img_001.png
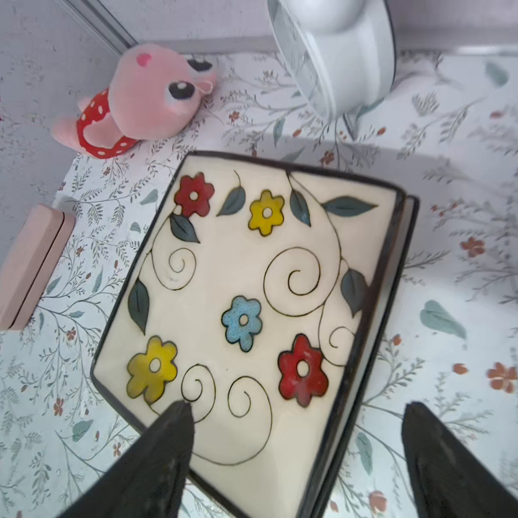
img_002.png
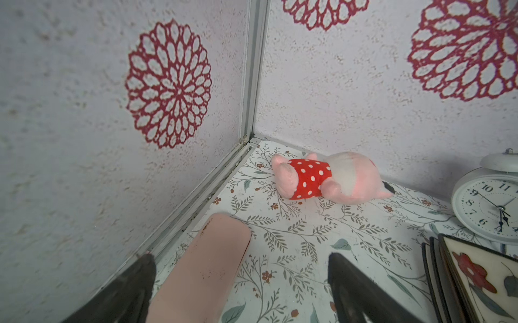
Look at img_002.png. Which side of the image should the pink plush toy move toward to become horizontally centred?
left

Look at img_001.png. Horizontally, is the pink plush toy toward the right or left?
left

